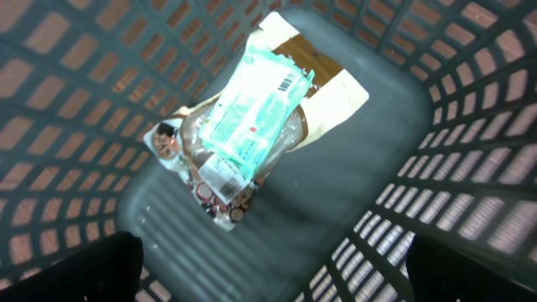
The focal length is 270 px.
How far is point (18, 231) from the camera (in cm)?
22.3
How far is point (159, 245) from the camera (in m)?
0.328
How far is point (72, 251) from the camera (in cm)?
26.0
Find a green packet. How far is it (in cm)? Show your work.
Location: (263, 93)
Endpoints: (226, 158), (283, 56)
Size in pixels = sqrt((283 - 226)**2 + (158 - 56)**2) = 117 px
True size ~ 12.2 cm
Depth = focal length * true size / size in pixels = 270 * 12.2 / 117 = 28.2 cm
